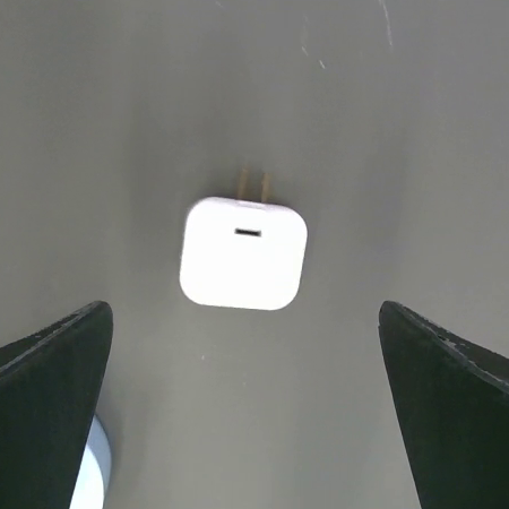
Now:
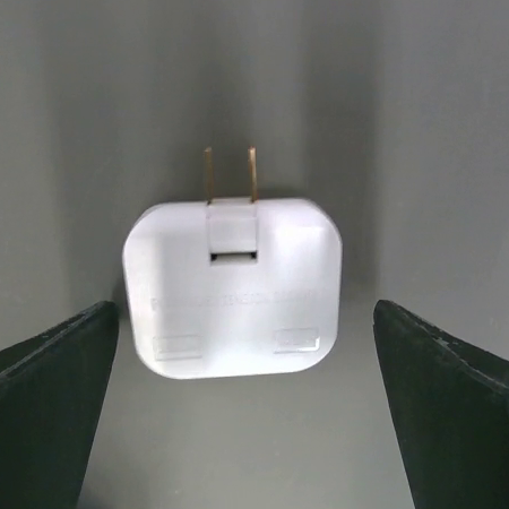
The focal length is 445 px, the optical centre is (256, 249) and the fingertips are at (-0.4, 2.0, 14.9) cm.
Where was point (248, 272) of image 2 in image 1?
[254, 243]
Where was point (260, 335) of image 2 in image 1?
[255, 284]
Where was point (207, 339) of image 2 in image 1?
[224, 283]
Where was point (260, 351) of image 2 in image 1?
[254, 293]
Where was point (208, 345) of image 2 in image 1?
[224, 286]
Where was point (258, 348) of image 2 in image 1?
[253, 292]
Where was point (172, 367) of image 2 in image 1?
[199, 297]
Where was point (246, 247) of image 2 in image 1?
[256, 228]
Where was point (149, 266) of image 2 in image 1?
[200, 232]
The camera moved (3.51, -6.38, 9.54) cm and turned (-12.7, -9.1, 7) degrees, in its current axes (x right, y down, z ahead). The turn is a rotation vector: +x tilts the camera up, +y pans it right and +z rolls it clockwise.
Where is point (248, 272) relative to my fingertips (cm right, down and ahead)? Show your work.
Same point in image 1: (254, 243)
Lens distortion: small
Without the rotation = (254, 243) rotated by (12.7, 9.1, -7) degrees = (319, 138)
Disparity in y = 138 - 272 = -134 px
Pixels from centre = 138 - 249 = -111 px
Depth = (focal length * move down - pixels from centre * move ahead) / disparity = (445 * (-6.38) - (-111) * 9.54) / (-134) = (-2839.1 - (-1058.94)) / (-134) = -1780.16 / (-134) = 13.3 cm
Right of the camera = (x - centre x) * depth / focal length = (248 - 256) * 13.3 / 445 = -0.2 cm
Down from the camera = (y - centre y) * depth / focal length = (272 - 249) * 13.3 / 445 = 0.7 cm
From the fingertips = (right, down, depth) - fingertips = (-0.2, 0.7, 13.3) - (-0.4, 2.0, 14.9) = (0.2, -1.3, -1.6) cm
If I closed now, would that point be between the fingertips? no
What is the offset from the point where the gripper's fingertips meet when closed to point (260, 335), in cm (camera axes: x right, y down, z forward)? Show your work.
Same point in image 1: (255, 284)
Lens distortion: small
Without the rotation = (255, 284) rotated by (12.7, 9.1, -7) degrees = (325, 180)
Disparity in y = 180 - 335 = -155 px
Pixels from centre = 180 - 249 = -69 px
Depth = (focal length * move down - pixels from centre * move ahead) / disparity = (445 * (-6.38) - (-69) * 9.54) / (-155) = (-2839.1 - (-658.26)) / (-155) = -2180.84 / (-155) = 14.1 cm
Right of the camera = (x - centre x) * depth / focal length = (260 - 256) * 14.1 / 445 = 0.1 cm
Down from the camera = (y - centre y) * depth / focal length = (335 - 249) * 14.1 / 445 = 2.7 cm
From the fingertips = (right, down, depth) - fingertips = (0.1, 2.7, 14.1) - (-0.4, 2.0, 14.9) = (0.5, 0.7, -0.8) cm
If I closed now, would that point be between the fingertips? yes
